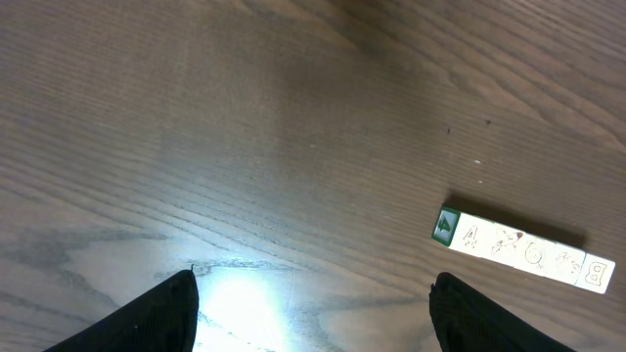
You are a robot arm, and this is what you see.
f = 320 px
Is the whitish block at (599, 267) leftward or rightward of the gripper? Right
Please report the distance between the lens and the whitish block at (599, 267). Give it in centimeters. 26.6 centimetres
